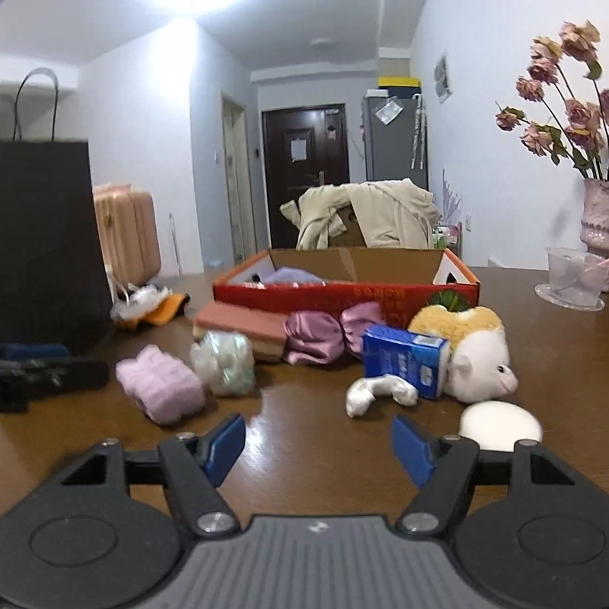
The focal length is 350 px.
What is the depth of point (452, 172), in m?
2.068
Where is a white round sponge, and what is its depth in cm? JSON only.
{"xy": [496, 426], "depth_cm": 21.2}
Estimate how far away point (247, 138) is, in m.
3.884
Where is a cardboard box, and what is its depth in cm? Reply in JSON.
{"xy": [387, 286], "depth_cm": 39.1}
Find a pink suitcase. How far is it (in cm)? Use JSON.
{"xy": [124, 212], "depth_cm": 61.7}
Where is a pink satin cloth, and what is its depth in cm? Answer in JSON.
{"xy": [317, 339], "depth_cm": 35.6}
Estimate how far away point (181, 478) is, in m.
0.071
